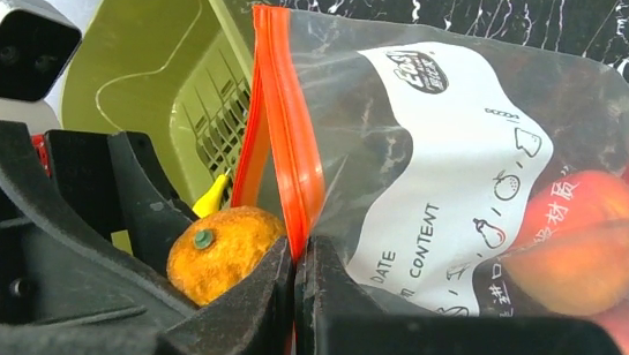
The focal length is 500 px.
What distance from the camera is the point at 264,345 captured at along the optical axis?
0.263ft

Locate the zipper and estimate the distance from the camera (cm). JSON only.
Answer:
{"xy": [281, 126], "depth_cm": 13.6}

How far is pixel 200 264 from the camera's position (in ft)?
0.584

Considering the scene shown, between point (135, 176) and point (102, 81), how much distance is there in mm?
449

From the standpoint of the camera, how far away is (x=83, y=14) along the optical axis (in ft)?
2.173

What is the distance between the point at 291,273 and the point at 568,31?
1.115 feet

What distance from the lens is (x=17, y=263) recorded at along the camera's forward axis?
0.181 meters

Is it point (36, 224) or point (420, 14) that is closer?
point (36, 224)

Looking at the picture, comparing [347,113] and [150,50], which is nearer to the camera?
[347,113]

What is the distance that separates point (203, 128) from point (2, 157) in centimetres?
48.2

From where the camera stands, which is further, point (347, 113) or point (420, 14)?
point (420, 14)

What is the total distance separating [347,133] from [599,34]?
302 millimetres

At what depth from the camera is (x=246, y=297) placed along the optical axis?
0.319 ft

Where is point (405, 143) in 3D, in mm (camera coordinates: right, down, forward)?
(28, -10, 152)

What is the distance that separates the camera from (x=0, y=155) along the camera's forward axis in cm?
17.5

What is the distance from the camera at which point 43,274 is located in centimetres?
18.3

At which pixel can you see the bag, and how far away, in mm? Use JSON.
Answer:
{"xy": [458, 172], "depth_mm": 157}

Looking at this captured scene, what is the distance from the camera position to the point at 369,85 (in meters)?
0.160

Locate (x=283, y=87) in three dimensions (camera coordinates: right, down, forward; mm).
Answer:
(-9, -26, 144)
